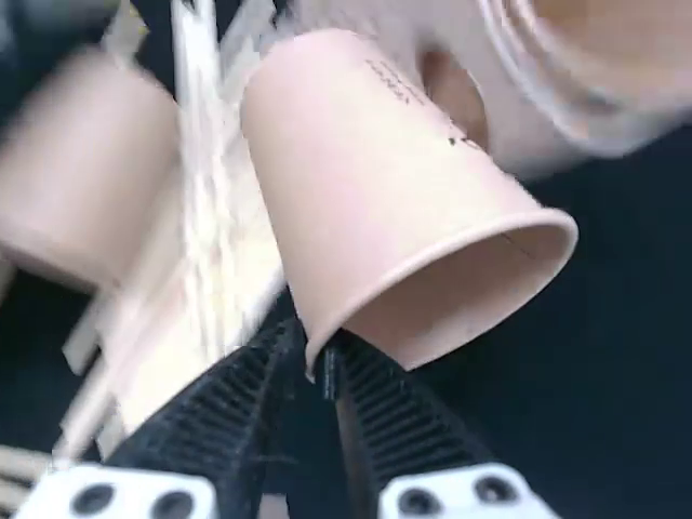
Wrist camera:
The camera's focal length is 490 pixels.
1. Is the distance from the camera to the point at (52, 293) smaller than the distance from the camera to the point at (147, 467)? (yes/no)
no
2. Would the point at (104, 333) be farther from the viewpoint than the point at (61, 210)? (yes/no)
yes
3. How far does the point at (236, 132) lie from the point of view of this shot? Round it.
around 26 cm
